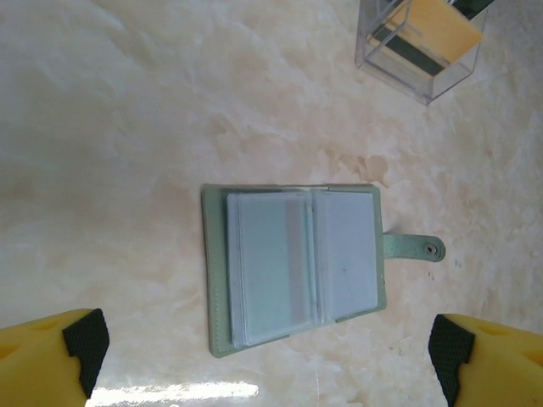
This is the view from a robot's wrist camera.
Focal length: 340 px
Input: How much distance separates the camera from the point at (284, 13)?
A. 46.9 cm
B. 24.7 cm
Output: B
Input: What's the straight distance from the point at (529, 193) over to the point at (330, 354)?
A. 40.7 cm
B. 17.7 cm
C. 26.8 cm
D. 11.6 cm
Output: A
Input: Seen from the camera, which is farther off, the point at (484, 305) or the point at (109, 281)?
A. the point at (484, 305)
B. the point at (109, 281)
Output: A
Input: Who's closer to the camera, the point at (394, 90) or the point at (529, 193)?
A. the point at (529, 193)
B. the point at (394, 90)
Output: B
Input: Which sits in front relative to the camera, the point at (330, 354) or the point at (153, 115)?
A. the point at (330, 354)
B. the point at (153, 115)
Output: B
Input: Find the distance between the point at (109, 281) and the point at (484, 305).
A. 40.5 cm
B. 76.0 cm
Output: A
